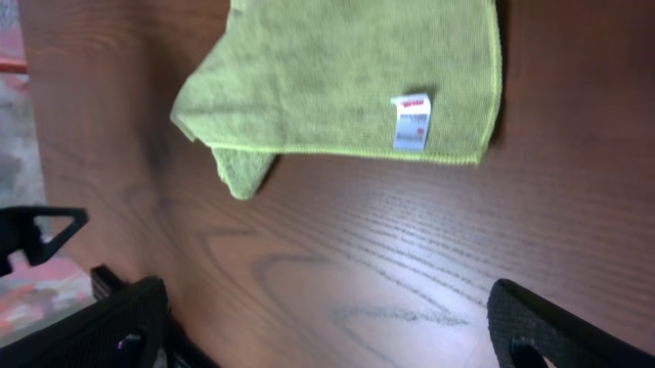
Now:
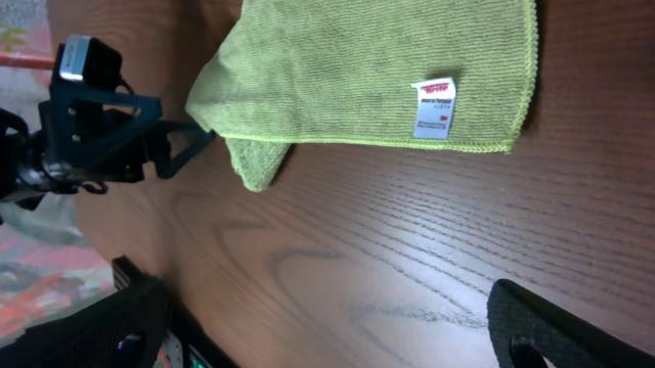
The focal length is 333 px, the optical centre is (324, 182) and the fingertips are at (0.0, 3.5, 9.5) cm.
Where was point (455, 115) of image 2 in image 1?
[430, 128]
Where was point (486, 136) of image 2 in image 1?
[459, 148]
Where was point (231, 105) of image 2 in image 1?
[218, 116]
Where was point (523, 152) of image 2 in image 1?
[491, 163]
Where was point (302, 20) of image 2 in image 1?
[287, 37]
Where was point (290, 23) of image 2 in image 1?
[275, 39]
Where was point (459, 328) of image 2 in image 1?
[436, 326]
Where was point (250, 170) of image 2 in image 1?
[236, 179]
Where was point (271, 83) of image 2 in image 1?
[257, 95]
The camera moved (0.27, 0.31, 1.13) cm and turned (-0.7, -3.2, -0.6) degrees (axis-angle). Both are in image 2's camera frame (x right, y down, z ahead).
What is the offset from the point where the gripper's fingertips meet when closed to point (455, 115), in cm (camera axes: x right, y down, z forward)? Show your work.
Match in image 1: (430, 128)
Lens distortion: small
Without the rotation = (430, 128) rotated by (0.7, 3.2, 0.6) degrees = (452, 124)
Disparity in y = 124 − 115 = 9 px, too small to triangulate
Depth by eye ≈ 17.7 cm
Right of the camera = (x − centre x) × depth ÷ focal length = (455 − 324) × 17.7 ÷ 333 = 7.0 cm
Down from the camera = (y − centre y) × depth ÷ focal length = (115 − 182) × 17.7 ÷ 333 = -3.6 cm
From the fingertips = (right, down, depth) − fingertips = (7.0, -3.6, 17.7) − (0.0, 3.5, 9.5) = (7.0, -7.1, 8.2) cm
Between the fingers? no
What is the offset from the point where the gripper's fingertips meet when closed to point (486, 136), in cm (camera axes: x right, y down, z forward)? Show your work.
Match in image 1: (459, 148)
Lens distortion: small
Without the rotation = (459, 148) rotated by (0.7, 3.2, 0.6) degrees = (482, 145)
Disparity in y = 145 − 136 = 9 px, too small to triangulate
Depth by eye ≈ 16.6 cm
Right of the camera = (x − centre x) × depth ÷ focal length = (486 − 324) × 16.6 ÷ 333 = 8.1 cm
Down from the camera = (y − centre y) × depth ÷ focal length = (136 − 182) × 16.6 ÷ 333 = -2.3 cm
From the fingertips = (right, down, depth) − fingertips = (8.1, -2.3, 16.6) − (0.0, 3.5, 9.5) = (8.1, -5.8, 7.1) cm
Between the fingers? no
